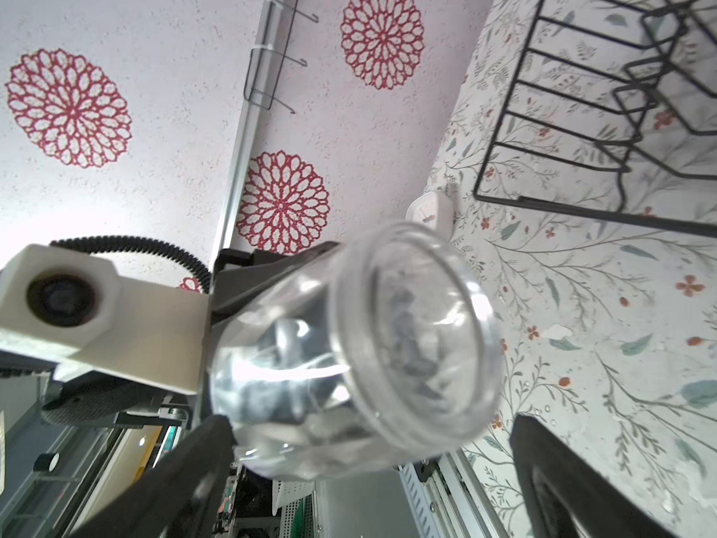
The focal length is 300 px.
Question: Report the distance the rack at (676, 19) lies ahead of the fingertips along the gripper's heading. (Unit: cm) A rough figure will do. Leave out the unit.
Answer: 26

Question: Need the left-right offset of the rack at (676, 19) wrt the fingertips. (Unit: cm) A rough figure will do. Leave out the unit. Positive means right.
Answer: +26

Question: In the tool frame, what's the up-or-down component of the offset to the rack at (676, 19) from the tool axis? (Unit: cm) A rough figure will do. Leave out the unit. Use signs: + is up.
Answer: +15

